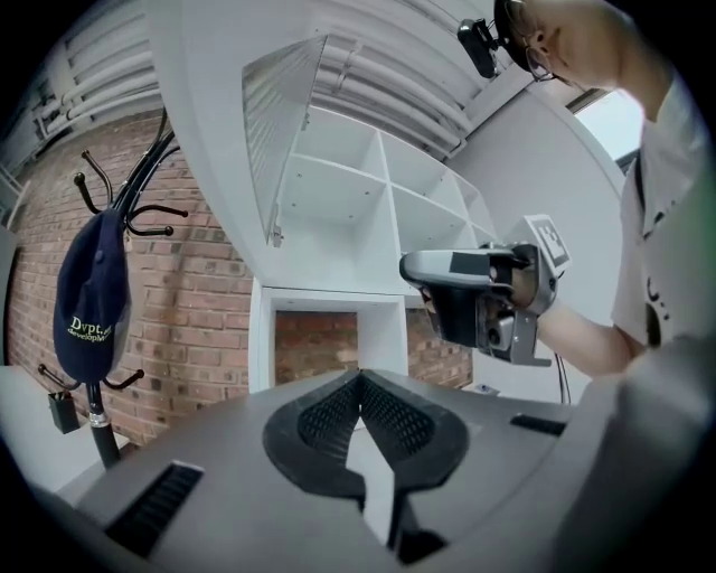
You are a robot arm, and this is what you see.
How big is the depth gap between the point at <462, 171> and the point at <264, 316>? No need to be exact. Reply in plain English.
Something like 960 mm.
Where along the depth axis is the point at <470, 331>, counting from the camera? No need to be exact. Reply in plain English.
About 161 mm from the camera.
How far does the point at <375, 376> lie from the point of view of this shot? No need to be exact. Reply in plain English.
98 mm from the camera.
From where this photo was taken, how far away is the point at <205, 219>? No need to be exact. Reply in plain English.
The camera is 483 mm from the point at <205, 219>.
Where along the depth axis is the point at <264, 374>, counting from the camera? No need to be exact. Reply in plain English.
Roughly 226 mm.
What's the distance to the point at <291, 337> from the camera position? No need to be exact. Reply in plain English.
It's about 529 mm away.
